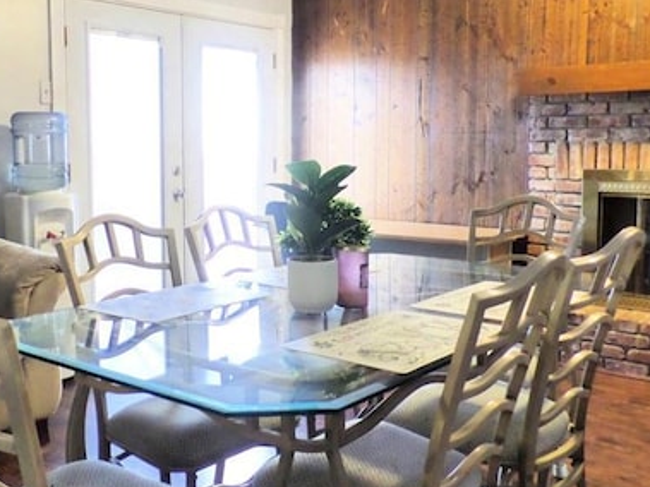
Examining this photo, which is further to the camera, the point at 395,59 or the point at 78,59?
the point at 395,59

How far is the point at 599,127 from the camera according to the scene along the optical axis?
414 centimetres

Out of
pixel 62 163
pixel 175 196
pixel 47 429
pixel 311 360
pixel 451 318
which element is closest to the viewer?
pixel 311 360

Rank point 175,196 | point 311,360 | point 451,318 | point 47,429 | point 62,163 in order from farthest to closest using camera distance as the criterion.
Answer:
1. point 175,196
2. point 62,163
3. point 47,429
4. point 451,318
5. point 311,360

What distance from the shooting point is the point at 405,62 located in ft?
15.7

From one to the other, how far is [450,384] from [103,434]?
110 cm

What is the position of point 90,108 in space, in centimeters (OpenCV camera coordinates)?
(-121, -69, 386)

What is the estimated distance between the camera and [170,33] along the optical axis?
14.0 ft

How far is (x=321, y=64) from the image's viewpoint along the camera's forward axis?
5.12 m

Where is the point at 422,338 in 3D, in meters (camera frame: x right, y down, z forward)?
(0.22, 0.21, 1.77)

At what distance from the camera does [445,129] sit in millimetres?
4697

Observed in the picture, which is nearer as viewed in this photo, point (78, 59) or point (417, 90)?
point (78, 59)

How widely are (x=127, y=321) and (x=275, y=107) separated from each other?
3402 millimetres

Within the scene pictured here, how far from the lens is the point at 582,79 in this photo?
13.2 ft

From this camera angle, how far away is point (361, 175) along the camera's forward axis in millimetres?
5068

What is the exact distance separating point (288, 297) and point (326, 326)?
24 cm

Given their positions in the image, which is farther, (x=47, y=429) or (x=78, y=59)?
(x=78, y=59)

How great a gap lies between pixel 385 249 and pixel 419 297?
2393mm

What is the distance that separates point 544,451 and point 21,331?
1344 millimetres

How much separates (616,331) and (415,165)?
1508mm

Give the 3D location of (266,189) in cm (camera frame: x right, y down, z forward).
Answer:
(-39, -36, 511)

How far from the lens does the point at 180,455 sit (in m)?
1.93

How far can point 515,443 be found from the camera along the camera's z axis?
1.98 meters
